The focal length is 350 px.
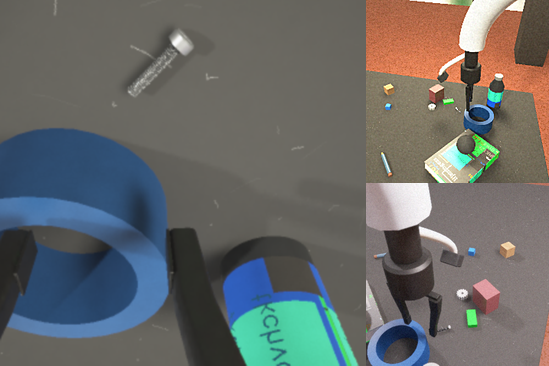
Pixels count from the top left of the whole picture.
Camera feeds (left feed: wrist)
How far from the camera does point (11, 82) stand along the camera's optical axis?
0.141 metres

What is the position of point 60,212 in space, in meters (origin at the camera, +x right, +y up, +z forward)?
(-0.046, -0.011, 0.125)

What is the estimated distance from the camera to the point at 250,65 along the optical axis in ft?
0.481

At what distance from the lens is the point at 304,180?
0.614 feet

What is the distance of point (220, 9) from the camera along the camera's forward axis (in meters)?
0.132

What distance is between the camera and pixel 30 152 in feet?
0.466

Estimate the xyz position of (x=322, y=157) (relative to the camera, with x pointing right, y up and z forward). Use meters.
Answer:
(0.067, 0.012, 0.179)

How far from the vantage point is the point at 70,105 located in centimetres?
15.0

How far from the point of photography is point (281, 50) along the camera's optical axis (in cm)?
14.4

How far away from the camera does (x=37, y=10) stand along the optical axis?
0.126 m

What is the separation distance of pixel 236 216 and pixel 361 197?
65 millimetres

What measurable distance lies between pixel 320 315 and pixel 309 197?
0.059 m
